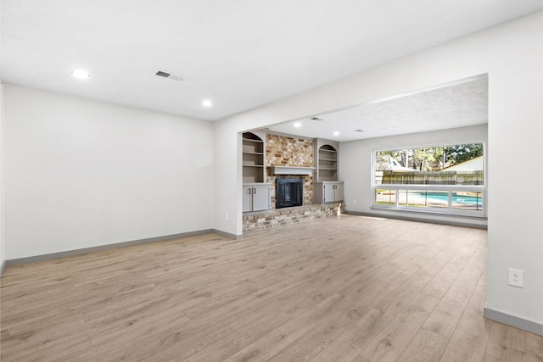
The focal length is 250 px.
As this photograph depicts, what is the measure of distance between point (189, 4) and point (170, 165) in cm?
348

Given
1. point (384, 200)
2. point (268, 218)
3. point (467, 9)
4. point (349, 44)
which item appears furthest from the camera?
point (384, 200)

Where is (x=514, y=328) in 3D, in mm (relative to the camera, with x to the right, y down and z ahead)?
(1924, 1168, 1968)

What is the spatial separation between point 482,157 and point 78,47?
8.12 metres

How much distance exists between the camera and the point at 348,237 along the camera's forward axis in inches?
197

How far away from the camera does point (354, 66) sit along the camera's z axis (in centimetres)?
285

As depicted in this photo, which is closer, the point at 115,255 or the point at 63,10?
the point at 63,10

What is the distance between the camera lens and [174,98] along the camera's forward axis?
400 cm

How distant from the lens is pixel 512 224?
201cm

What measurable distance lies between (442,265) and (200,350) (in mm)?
3266

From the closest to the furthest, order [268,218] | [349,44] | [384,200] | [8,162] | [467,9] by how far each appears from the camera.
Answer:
[467,9] < [349,44] < [8,162] < [268,218] < [384,200]

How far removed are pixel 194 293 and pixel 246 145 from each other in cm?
436

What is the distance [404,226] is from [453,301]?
13.1 ft

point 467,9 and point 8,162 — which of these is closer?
point 467,9

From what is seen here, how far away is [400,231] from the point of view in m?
5.61

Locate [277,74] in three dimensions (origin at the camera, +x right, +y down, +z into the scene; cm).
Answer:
(8, -133, 310)

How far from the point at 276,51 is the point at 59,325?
3.14 m

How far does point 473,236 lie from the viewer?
199 inches

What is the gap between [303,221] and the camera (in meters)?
6.96

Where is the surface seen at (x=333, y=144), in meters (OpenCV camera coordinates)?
(2.18, -1.27, 8.68)

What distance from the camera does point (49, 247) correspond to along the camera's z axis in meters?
3.69

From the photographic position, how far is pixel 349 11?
6.40ft

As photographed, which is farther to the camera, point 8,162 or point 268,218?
point 268,218
